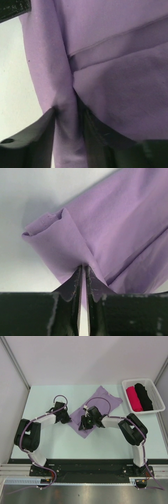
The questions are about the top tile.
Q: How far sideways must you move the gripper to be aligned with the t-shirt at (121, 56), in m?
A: For the t-shirt at (121, 56): 0.039 m to the right.
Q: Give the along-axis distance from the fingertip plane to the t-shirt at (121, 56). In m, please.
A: Still 0.013 m.
